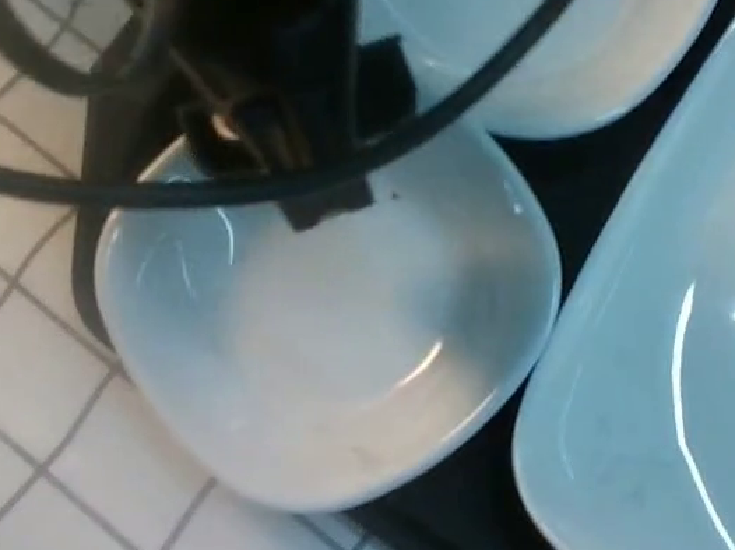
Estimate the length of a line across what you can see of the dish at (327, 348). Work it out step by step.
Real span ≈ 12.8 cm
Edges: (135, 383), (561, 277)
Span in the image = sqrt((561 - 135)^2 + (383 - 277)^2) = 439 px
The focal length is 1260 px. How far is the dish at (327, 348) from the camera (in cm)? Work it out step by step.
Distance from the camera = focal length * real span / span in the image = 1260 * 12.8 / 439 = 36.7 cm
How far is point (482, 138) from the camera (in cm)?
37.9
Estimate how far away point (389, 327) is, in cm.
38.8
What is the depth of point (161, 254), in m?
0.389
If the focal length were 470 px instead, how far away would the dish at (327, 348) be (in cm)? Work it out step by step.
Distance from the camera = focal length * real span / span in the image = 470 * 12.8 / 439 = 13.7 cm
